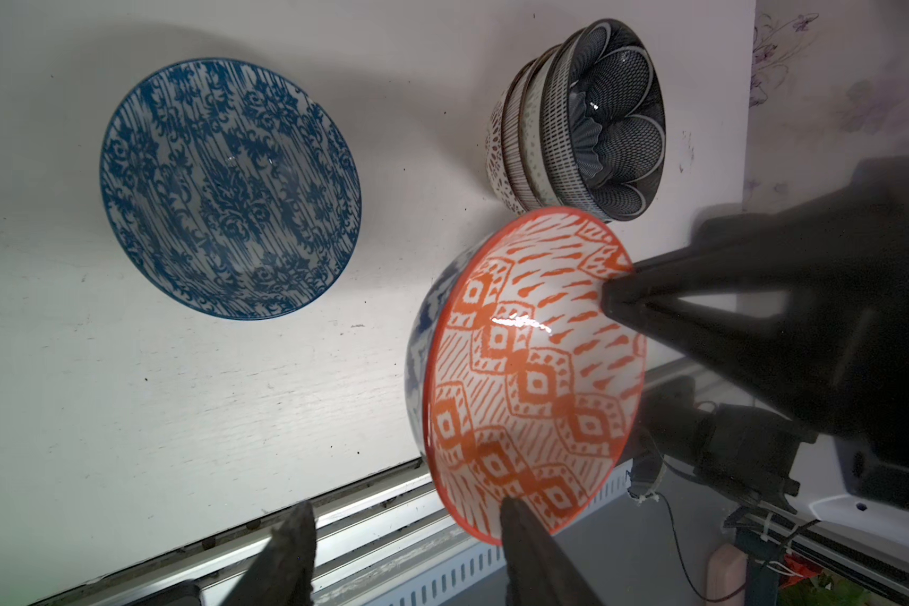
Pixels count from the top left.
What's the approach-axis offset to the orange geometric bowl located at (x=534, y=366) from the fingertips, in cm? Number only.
8.4
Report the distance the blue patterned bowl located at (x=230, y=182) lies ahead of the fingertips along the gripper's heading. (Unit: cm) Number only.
16.3
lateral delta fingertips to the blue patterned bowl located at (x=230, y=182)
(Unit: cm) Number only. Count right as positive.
-11.1
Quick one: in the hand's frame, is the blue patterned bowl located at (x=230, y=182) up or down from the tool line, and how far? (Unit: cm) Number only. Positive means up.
5.7
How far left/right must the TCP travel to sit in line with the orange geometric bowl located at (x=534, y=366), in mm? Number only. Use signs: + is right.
59
